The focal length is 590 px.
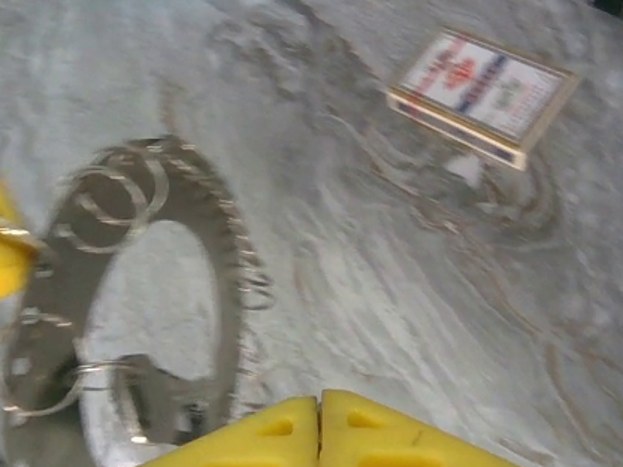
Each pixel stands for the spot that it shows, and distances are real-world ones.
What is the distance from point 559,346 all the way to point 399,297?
0.258 ft

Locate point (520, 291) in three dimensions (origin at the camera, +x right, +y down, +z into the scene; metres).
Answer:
(0.103, 0.028, 0.288)

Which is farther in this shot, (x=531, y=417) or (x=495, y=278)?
(x=495, y=278)

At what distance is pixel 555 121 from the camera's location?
0.32m

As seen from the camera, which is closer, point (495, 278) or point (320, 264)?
point (495, 278)

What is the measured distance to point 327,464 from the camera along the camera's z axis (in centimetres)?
7.0

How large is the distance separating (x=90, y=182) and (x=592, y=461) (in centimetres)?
23.0

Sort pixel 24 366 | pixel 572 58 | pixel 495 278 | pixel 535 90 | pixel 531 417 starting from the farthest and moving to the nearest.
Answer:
pixel 572 58 → pixel 535 90 → pixel 495 278 → pixel 531 417 → pixel 24 366

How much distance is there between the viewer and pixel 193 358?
317 millimetres

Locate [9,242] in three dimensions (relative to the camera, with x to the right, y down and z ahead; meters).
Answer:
(-0.068, 0.002, 0.132)

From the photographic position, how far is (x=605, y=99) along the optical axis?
322mm

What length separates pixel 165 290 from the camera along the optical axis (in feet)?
1.11

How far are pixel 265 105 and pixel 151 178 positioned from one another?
0.750 ft

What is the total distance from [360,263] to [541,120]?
0.12 m

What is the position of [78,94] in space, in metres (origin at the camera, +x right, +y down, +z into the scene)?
(-0.176, -0.105, 0.435)

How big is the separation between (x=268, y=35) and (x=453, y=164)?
0.569ft

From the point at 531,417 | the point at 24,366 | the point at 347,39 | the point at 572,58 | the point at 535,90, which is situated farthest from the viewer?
the point at 347,39

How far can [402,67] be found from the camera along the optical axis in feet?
1.21

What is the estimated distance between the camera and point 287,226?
0.34 m

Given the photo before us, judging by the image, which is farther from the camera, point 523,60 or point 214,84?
point 214,84

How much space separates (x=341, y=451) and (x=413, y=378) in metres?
0.22

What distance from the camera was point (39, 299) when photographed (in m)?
0.14

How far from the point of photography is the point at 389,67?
1.216 ft
